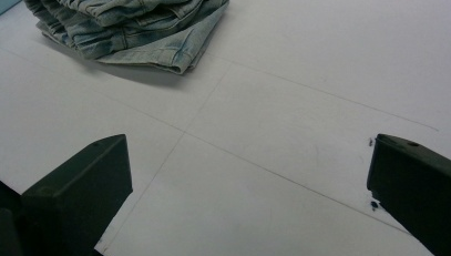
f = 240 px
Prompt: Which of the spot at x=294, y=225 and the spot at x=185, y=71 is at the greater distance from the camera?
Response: spot at x=185, y=71

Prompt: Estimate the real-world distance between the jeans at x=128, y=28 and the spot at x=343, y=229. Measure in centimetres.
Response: 26.5

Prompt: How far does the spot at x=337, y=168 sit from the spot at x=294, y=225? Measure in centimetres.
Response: 5.7

